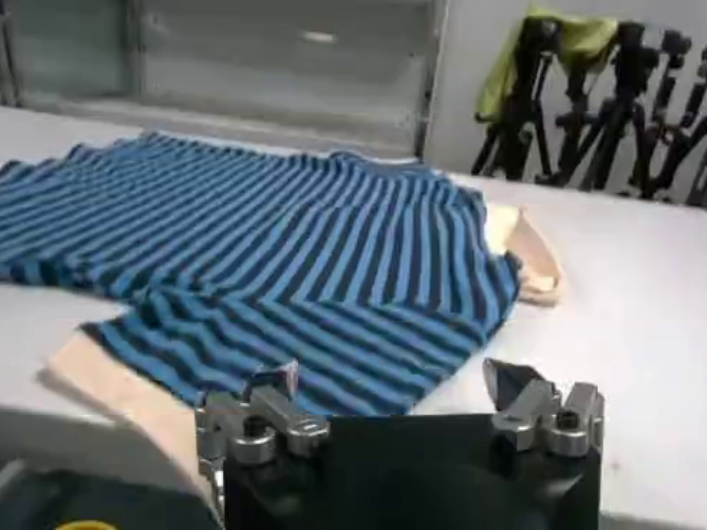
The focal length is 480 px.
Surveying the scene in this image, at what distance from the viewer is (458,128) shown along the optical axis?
155.1 centimetres

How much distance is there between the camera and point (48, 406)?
0.217m

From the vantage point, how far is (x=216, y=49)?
149.0cm

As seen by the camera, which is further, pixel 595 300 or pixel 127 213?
pixel 127 213

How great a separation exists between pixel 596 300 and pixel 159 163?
51.5 cm

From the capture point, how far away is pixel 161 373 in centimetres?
24.5

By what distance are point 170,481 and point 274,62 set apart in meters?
1.455

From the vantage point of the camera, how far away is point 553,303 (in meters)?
0.349

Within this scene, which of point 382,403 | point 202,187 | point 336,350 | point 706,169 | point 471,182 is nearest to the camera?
point 382,403

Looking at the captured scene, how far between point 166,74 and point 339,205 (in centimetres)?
128.9

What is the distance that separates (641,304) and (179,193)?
442 millimetres

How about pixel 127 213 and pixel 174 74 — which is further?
pixel 174 74

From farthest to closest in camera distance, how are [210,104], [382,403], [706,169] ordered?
[210,104], [706,169], [382,403]

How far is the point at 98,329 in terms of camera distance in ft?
0.886

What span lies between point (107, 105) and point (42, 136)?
720mm

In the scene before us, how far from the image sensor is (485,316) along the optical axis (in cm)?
31.0

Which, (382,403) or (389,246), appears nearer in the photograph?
(382,403)

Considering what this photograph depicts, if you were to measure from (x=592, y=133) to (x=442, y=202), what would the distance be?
2.913 ft

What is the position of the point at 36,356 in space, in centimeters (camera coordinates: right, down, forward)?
(-16.0, 4.6, 24.9)

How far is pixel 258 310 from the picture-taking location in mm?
305

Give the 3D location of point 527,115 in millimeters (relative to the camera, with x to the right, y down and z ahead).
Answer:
(413, -352, 1107)

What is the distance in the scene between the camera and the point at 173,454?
0.651 feet

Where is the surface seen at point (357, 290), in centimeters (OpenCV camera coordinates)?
(0.4, 1.8, 34.3)
